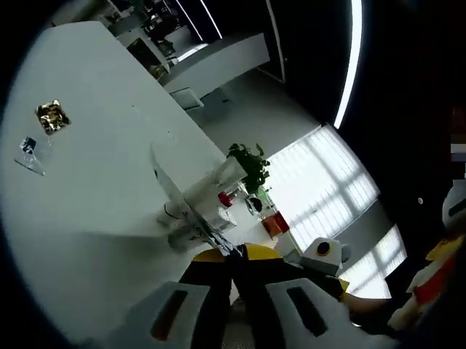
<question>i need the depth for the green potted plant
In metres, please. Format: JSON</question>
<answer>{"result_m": 1.045}</answer>
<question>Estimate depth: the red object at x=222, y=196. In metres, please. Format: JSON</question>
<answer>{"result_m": 0.287}</answer>
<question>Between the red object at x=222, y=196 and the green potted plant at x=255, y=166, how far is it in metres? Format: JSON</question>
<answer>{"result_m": 0.780}</answer>
